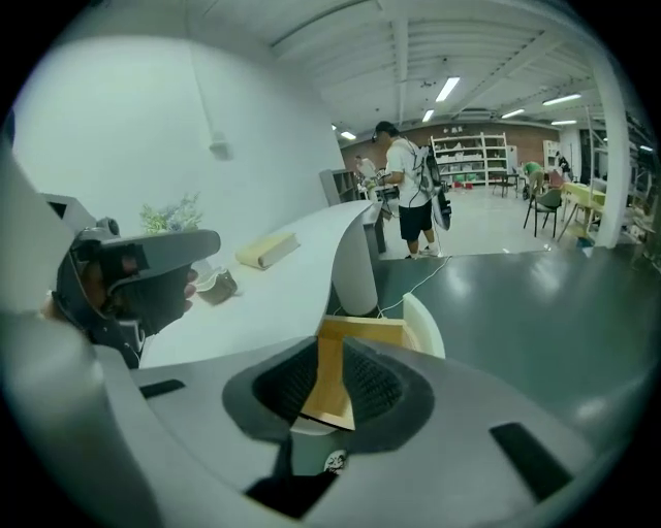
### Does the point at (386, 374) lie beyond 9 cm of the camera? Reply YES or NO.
NO

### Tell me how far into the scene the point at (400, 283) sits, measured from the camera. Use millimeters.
1265 mm

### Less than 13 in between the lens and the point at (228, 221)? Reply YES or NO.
NO

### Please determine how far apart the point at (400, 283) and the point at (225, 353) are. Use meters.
1.314 m

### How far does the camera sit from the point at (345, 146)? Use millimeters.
4296 mm

